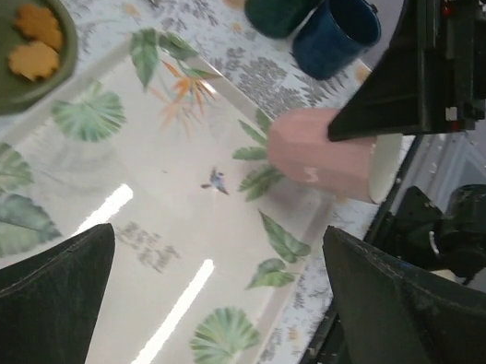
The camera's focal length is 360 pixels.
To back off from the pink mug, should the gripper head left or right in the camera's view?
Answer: left
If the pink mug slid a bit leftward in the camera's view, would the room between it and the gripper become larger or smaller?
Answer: smaller
